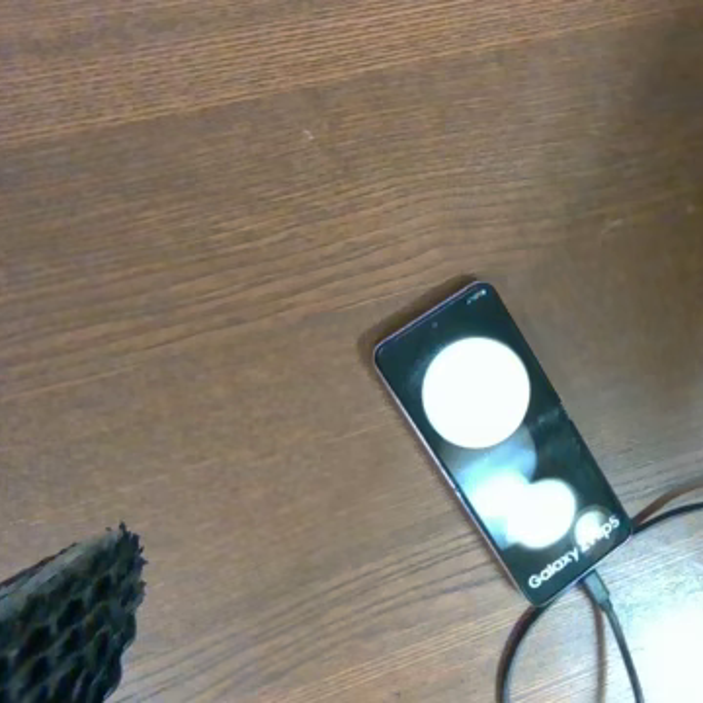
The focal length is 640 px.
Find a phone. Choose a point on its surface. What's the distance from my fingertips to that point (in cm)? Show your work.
Where the fingertips would meet: pixel (440, 577), depth: about 9.5 cm
Phone: pixel (459, 370), depth: about 31.6 cm
Ahead = object depth - fingertip depth = 31.6 - 9.5 = 22.1 cm
Right of the fingertips: about 0.8 cm
Down from the fingertips: about -2.5 cm
Distance = sqrt(ahead^2 + right^2 + down^2) = sqrt(22.1^2 + 0.8^2 + (-2.5)^2) = 22.3 cm
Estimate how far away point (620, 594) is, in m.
0.358
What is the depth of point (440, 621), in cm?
33.3
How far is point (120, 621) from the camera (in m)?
0.090
